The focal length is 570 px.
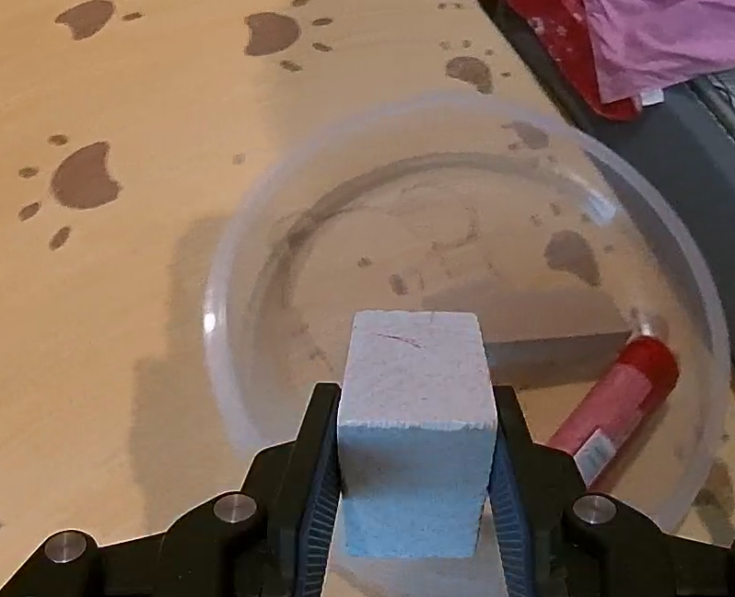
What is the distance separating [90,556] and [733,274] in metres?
1.165

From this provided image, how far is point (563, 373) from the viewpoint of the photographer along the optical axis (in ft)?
0.789

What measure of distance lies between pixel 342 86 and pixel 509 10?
4.151 ft

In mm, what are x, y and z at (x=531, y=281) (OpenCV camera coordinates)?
(78, -8, 262)

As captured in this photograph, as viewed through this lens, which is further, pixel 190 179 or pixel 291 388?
pixel 190 179

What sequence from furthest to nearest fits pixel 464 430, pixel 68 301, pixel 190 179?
pixel 190 179, pixel 68 301, pixel 464 430

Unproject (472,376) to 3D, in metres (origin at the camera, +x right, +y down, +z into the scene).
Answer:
(0.021, 0.016, 0.113)

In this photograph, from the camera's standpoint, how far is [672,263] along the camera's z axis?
0.253 m

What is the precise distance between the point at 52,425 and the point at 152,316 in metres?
0.066

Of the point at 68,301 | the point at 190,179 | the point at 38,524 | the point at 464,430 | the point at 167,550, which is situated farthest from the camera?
the point at 190,179

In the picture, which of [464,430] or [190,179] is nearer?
[464,430]

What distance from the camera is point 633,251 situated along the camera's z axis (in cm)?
27.5

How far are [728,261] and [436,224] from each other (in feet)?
3.148

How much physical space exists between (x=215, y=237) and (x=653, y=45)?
1043 mm

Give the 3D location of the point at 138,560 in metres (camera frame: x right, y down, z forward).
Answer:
(-0.035, 0.040, 0.074)

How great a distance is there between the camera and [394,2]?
34.1 cm

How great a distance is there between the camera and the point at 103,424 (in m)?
0.212

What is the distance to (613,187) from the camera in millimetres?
267

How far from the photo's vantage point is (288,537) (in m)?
0.075

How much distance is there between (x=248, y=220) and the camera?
8.79 inches

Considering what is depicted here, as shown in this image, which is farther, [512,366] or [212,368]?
[512,366]

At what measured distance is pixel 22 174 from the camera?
0.837ft

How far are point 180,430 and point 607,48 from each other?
1.150 metres
